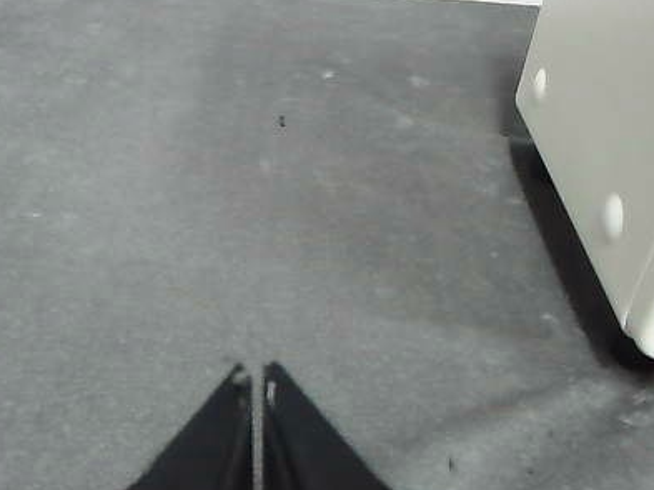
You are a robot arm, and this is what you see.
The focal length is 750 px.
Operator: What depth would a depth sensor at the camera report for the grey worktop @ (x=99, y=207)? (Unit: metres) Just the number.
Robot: 0.371
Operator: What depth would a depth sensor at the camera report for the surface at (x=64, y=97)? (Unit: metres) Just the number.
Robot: 0.466
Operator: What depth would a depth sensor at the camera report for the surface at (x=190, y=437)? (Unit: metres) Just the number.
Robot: 0.095
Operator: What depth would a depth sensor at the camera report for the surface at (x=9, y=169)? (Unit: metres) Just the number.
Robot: 0.390
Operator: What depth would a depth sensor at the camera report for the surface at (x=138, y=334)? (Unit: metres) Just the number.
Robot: 0.301
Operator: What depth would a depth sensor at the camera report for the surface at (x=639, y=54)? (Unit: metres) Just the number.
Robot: 0.294
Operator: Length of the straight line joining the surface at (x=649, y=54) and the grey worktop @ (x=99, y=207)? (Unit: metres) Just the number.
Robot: 0.252
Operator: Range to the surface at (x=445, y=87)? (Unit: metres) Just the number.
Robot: 0.539
